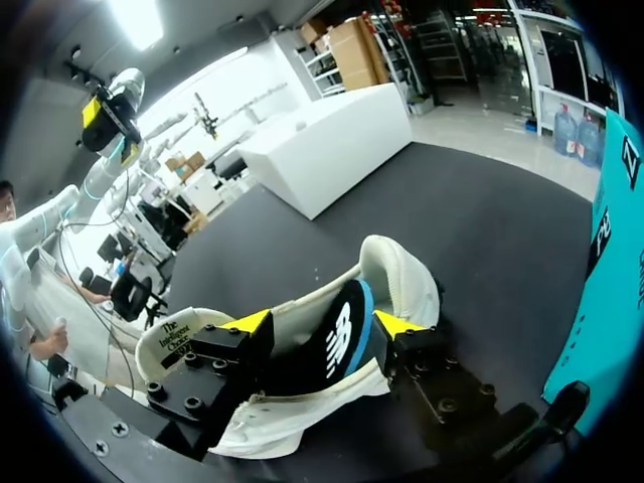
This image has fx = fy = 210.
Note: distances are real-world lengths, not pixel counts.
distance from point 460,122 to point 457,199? 261.8 cm
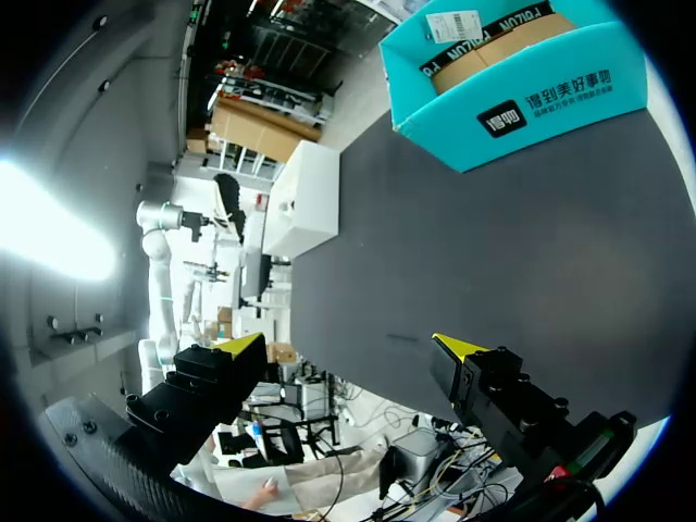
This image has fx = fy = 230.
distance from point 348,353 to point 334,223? 36.7 cm
